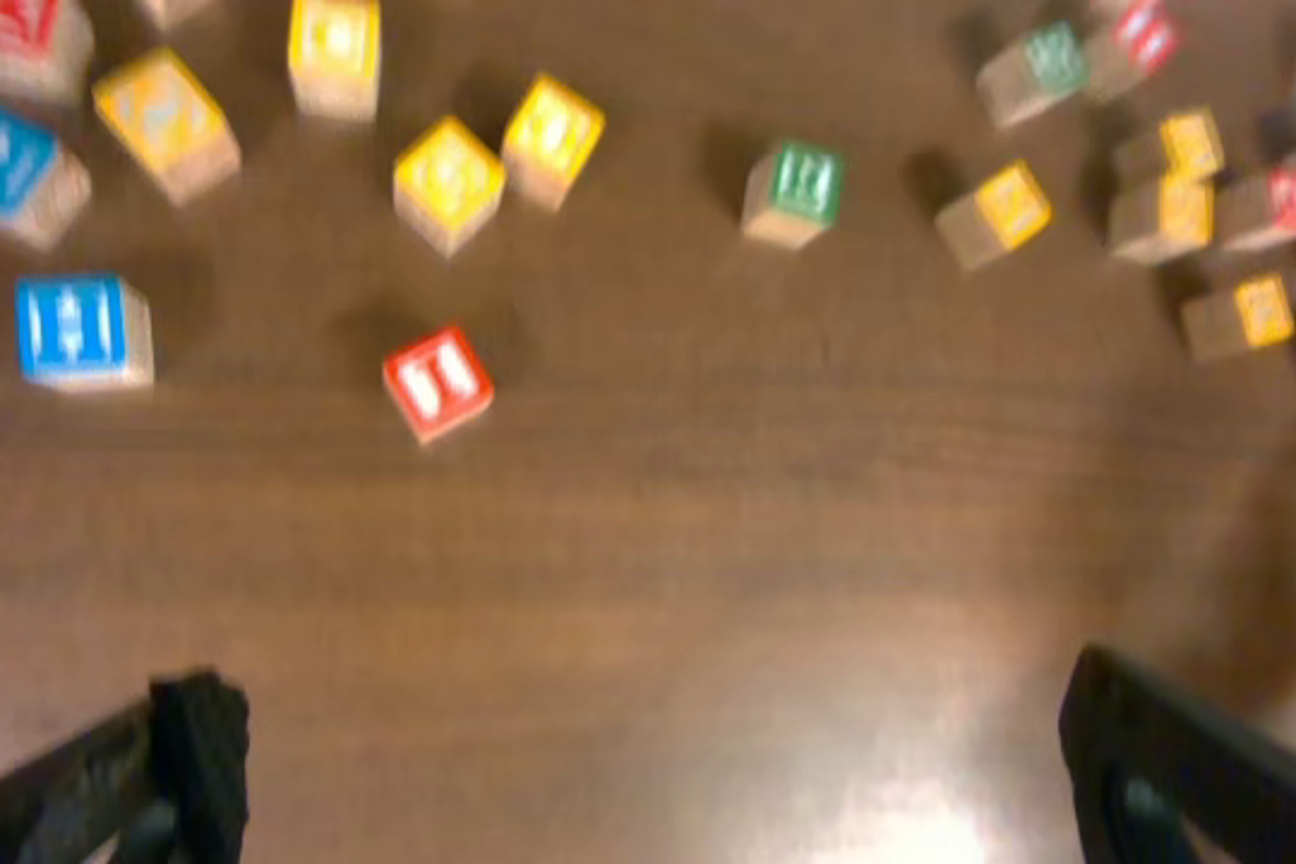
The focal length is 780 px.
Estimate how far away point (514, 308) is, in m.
0.323
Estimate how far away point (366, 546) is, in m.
0.297
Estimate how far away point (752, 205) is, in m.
0.346
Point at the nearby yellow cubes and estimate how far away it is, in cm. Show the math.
Pixel: (450, 186)
Opposite edges: (408, 223), (484, 147)
Size in the image = √((484 − 408)² + (223 − 147)²) = 107 px
True size ≈ 4.3 cm
Distance = focal length × true size ÷ size in the image = 780 × 4.3 ÷ 107 = 31.3 cm
